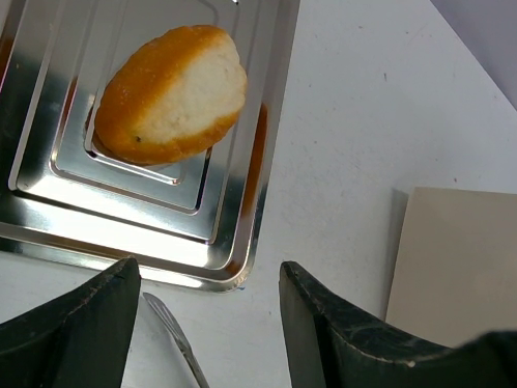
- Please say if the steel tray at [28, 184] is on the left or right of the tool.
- Left
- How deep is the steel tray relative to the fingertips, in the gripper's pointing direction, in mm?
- 129mm
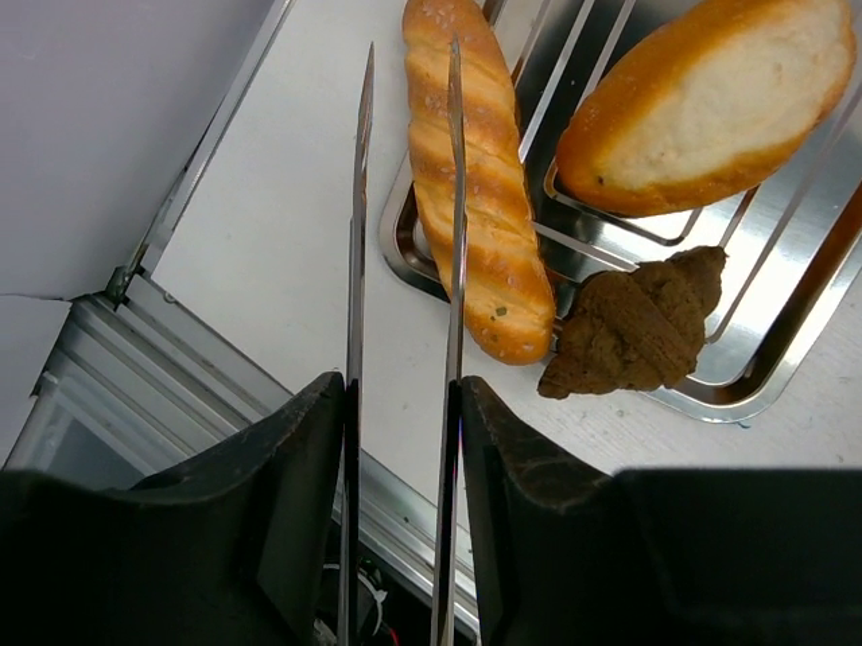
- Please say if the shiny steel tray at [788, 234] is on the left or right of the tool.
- Right
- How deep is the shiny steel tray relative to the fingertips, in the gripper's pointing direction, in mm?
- 147mm
